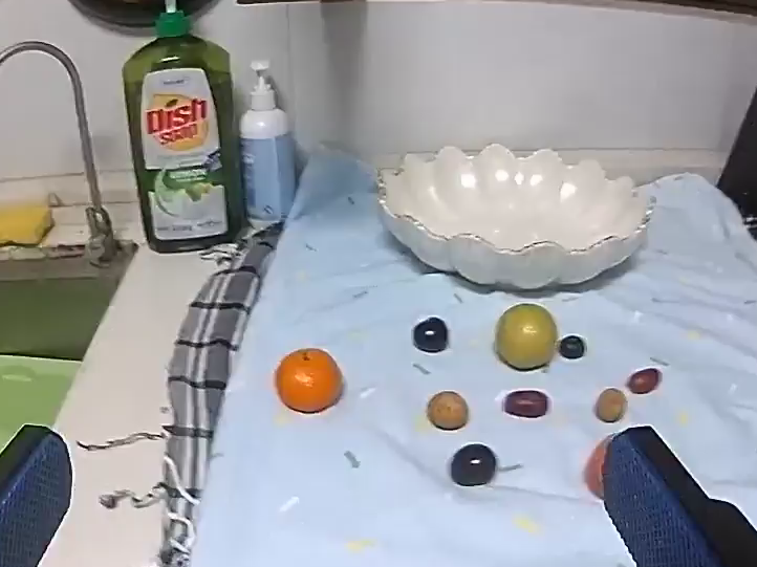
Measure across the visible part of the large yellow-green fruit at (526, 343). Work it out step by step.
Physical size ≈ 4.9 cm
Endpoints: (526, 303), (526, 369)
Size in the image = 369 - 303 = 66 px
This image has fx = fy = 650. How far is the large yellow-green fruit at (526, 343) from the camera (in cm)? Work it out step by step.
Depth = focal length · physical size / size in the image = 650 · 4.9 / 66 = 48.3 cm
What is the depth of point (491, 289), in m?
0.58
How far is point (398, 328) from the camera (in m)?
0.53
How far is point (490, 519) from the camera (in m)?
0.33
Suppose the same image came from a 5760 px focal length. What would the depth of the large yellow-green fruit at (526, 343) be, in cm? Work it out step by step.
Depth = focal length · physical size / size in the image = 5760 · 4.9 / 66 = 427.6 cm
